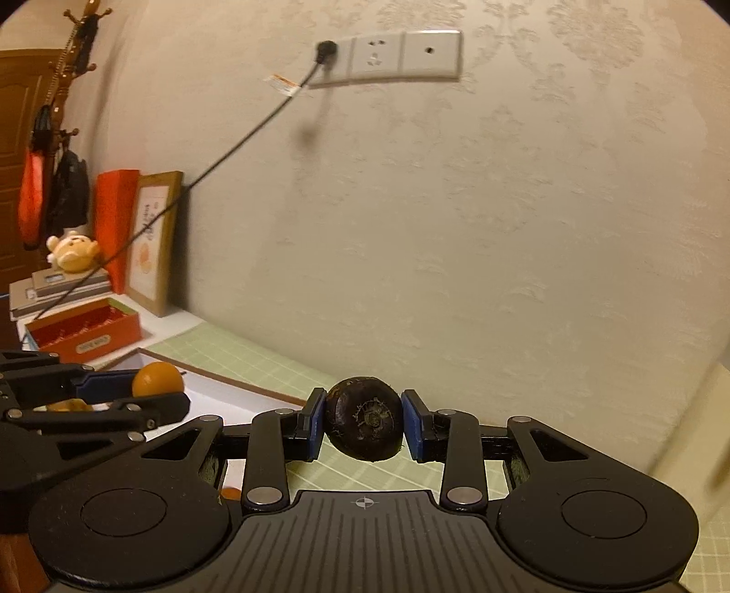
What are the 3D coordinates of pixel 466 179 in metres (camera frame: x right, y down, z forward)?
(0.137, -0.183, 0.420)

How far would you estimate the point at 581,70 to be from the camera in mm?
293

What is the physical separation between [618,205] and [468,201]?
0.207 meters

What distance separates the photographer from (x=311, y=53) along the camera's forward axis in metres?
0.468

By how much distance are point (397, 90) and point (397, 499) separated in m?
0.523

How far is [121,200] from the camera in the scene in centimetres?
75.8

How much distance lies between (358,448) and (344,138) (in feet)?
1.620

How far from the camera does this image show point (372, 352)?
561mm

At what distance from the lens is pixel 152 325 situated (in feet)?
2.237

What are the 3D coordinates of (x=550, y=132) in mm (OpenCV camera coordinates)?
(237, -235, 346)

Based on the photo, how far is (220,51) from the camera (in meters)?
0.565

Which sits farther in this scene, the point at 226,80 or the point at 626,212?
the point at 226,80

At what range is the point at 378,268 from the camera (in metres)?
0.520

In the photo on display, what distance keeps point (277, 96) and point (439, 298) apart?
472mm

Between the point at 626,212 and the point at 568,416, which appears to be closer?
the point at 626,212

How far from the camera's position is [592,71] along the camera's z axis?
285mm

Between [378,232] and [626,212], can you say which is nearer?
[626,212]

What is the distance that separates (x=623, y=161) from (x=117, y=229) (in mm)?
1147

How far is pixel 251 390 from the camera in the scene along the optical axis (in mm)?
447

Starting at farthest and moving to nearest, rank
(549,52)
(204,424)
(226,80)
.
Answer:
(226,80) → (549,52) → (204,424)

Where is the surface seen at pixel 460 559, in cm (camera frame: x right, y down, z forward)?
(1.5, 3.8, 4.1)

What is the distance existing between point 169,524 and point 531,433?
86mm

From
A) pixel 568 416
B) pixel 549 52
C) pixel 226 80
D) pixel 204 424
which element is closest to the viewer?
pixel 204 424
